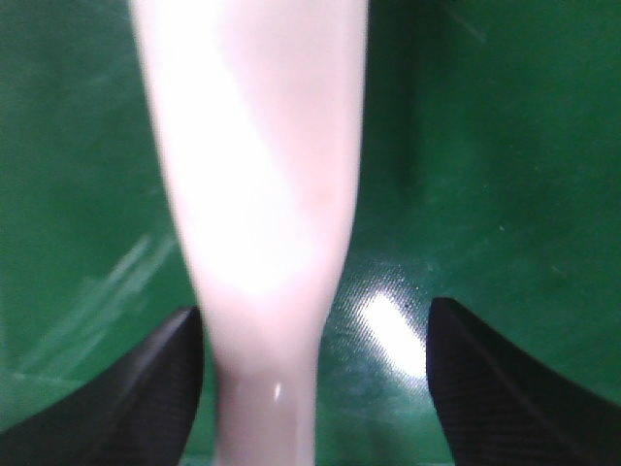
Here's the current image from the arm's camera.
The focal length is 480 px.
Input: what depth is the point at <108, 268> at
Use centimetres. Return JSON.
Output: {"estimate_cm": 17.8}
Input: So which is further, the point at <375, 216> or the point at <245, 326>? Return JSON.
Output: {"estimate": "point at <375, 216>"}
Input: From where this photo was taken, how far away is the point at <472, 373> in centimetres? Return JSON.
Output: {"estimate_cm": 9.1}
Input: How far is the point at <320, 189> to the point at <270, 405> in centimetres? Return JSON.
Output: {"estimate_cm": 5.3}
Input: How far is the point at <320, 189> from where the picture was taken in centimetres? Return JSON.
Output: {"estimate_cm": 10.5}
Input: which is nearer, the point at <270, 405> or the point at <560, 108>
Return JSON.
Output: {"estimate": "point at <270, 405>"}
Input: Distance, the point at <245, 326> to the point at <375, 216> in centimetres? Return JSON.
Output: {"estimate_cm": 6.8}
